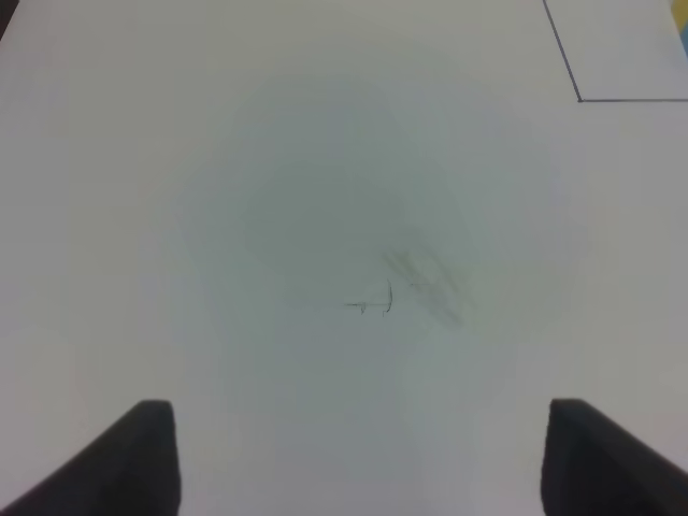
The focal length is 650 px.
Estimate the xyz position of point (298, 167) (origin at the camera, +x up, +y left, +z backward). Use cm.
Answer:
(6.2, 3.1, -46.1)

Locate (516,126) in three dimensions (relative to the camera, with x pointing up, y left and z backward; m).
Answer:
(0.095, -0.129, -0.487)

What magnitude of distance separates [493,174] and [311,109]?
0.145 m

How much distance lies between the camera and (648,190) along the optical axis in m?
0.455

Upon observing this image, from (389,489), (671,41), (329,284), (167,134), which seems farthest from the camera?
(671,41)

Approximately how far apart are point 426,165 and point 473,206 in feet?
0.156

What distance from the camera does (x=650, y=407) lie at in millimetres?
365

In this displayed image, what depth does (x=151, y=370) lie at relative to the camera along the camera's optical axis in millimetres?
373

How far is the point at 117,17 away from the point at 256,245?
270mm

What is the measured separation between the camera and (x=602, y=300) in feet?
1.326

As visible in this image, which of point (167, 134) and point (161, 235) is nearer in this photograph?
point (161, 235)

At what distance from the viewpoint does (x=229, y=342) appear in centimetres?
38.3

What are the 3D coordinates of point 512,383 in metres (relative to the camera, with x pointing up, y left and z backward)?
(-0.073, -0.096, -0.372)

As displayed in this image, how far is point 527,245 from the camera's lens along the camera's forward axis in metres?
0.426

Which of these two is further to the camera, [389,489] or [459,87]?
[459,87]

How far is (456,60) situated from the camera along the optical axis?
1.737 ft

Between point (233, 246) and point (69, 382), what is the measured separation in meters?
0.124

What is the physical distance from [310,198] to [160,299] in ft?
0.392

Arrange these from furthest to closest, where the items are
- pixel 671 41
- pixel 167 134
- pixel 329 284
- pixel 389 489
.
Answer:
pixel 671 41 > pixel 167 134 > pixel 329 284 > pixel 389 489

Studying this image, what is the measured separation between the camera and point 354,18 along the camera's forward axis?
559mm

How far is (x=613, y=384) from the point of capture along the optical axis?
373 millimetres

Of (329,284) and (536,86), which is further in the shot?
(536,86)

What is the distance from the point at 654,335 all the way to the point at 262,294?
9.26 inches
